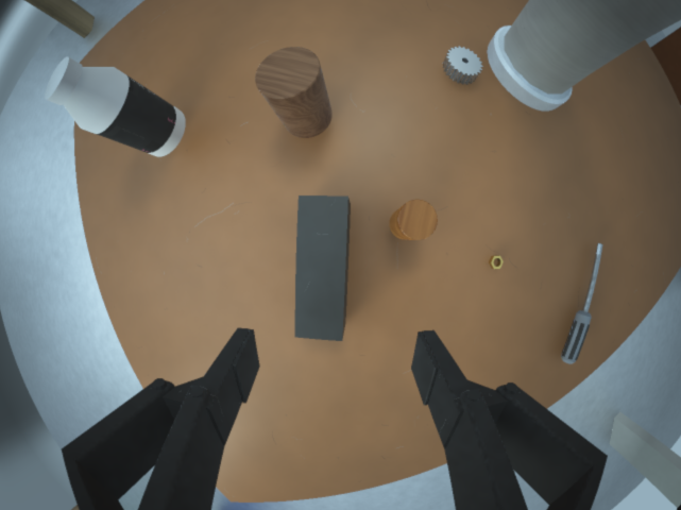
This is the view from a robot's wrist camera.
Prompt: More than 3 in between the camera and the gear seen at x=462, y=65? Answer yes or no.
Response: yes

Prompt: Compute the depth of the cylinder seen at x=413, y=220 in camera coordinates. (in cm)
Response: ~14.0 cm

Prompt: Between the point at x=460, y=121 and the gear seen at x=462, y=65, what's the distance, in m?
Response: ~0.049 m

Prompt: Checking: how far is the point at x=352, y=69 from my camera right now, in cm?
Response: ~18.1 cm

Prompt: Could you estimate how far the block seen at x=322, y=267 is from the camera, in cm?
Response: ~15.6 cm

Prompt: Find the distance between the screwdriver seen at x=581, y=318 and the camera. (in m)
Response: ~0.165 m

